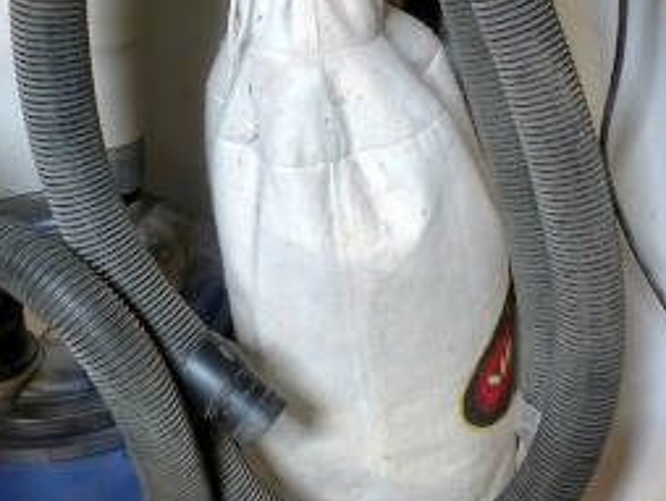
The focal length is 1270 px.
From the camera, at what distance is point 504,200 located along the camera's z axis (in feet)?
3.55

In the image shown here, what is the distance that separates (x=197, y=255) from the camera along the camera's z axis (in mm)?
1230

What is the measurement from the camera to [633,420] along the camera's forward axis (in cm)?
132

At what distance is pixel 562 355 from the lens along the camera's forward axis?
1.06 meters

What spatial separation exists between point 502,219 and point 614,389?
169 mm

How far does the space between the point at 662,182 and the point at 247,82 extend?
1.28 feet

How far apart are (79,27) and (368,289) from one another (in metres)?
0.31

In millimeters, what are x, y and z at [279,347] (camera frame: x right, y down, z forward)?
(-45, 81, 1074)

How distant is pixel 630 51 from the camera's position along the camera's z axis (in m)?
1.13

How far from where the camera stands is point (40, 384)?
1.13 meters

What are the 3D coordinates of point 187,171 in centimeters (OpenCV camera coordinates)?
(-17, -9, 148)

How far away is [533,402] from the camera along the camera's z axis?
3.87ft

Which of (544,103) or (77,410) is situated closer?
(544,103)

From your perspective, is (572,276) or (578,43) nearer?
(572,276)

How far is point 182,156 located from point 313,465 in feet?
1.55

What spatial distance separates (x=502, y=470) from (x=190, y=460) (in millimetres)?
341

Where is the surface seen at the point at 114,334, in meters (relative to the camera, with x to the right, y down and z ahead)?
(-0.17, 0.06, 0.99)

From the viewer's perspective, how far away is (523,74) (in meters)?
0.92

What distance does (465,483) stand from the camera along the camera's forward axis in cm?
119

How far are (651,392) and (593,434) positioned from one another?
0.64 ft

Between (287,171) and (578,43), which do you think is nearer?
(287,171)
